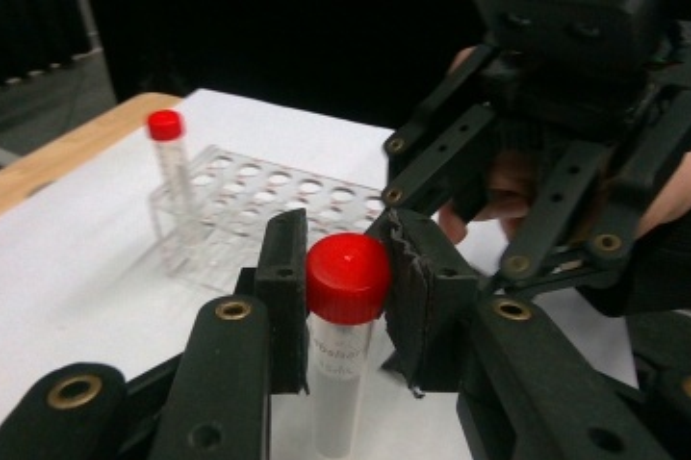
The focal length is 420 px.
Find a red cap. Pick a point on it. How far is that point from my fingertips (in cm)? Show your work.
Where the fingertips would meet: at (343, 259), depth ~ 11.4 cm
Red cap: at (345, 264), depth ~ 9.4 cm
Forward = object depth - fingertip depth = 9.4 - 11.4 = -2.0 cm
Right of the fingertips ~ -0.1 cm
Down from the fingertips ~ 0.0 cm
Straight-line distance = sqrt(forward**2 + right**2 + down**2) = sqrt((-2.0)**2 + (-0.1)**2 + 0.0**2) = 2.0 cm
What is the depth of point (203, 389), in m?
0.054
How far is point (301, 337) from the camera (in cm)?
7.9
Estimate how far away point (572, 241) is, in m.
0.125
